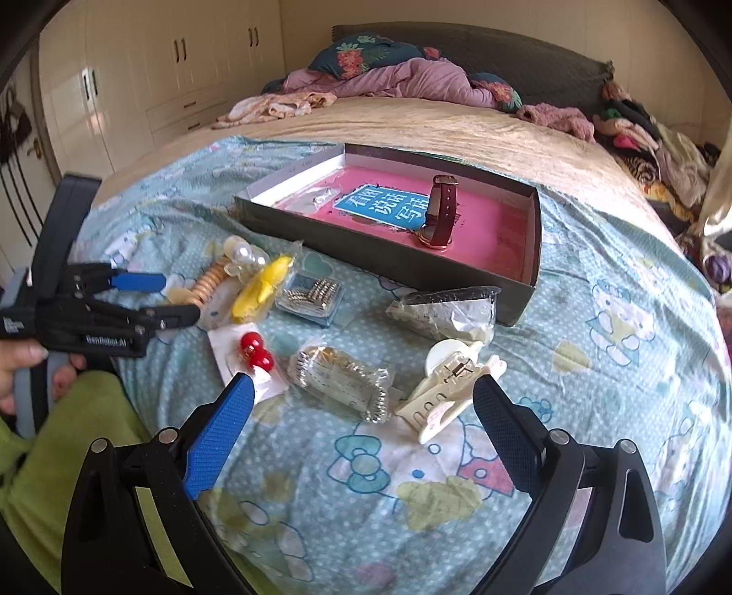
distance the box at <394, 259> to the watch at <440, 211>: 6 centimeters
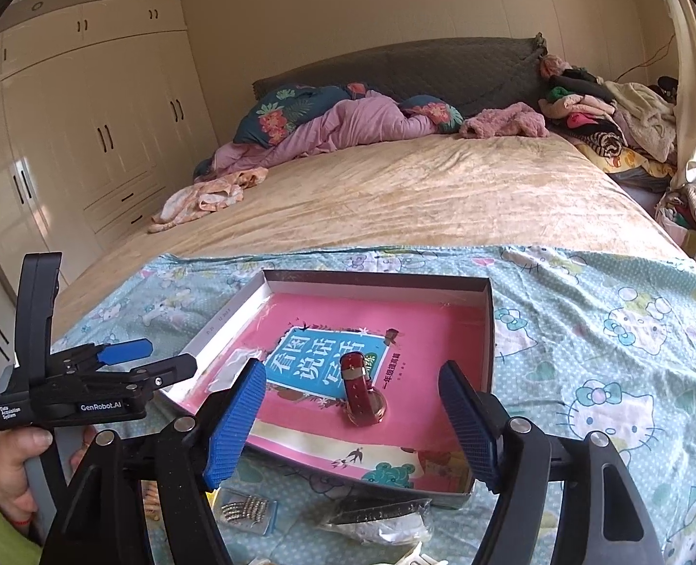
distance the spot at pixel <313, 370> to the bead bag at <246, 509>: 15 centimeters
